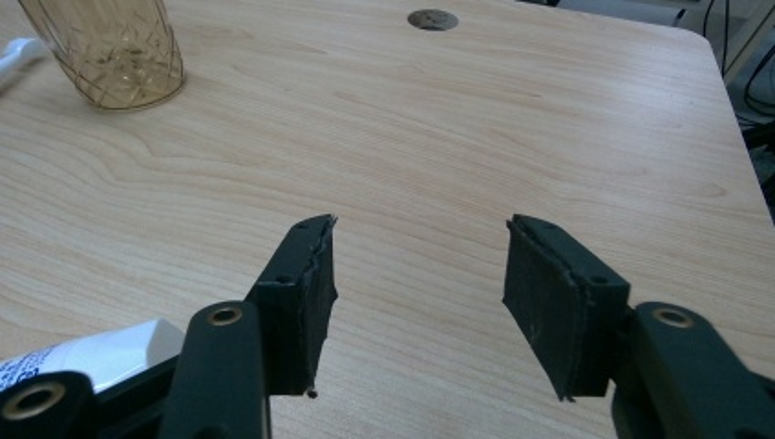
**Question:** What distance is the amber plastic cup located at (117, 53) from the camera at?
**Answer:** 0.25 metres

